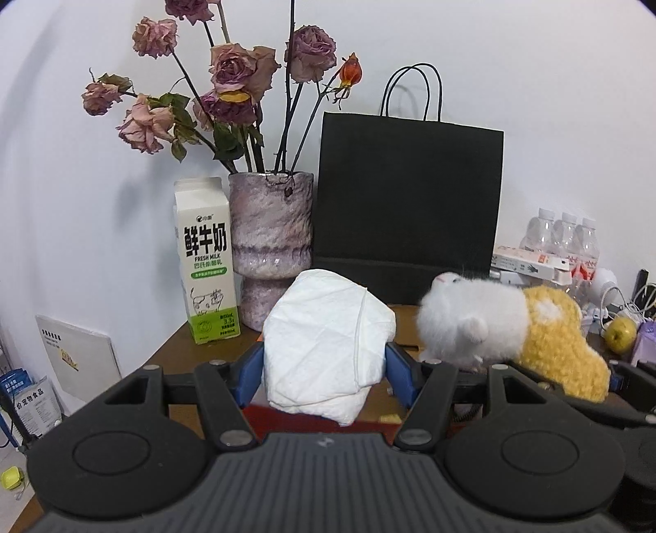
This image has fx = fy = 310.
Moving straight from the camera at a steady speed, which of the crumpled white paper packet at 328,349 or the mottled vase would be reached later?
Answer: The mottled vase.
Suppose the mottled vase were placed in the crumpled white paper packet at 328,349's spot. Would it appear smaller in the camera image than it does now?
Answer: No.
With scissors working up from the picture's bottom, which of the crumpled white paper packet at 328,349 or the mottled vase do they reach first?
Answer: The crumpled white paper packet.
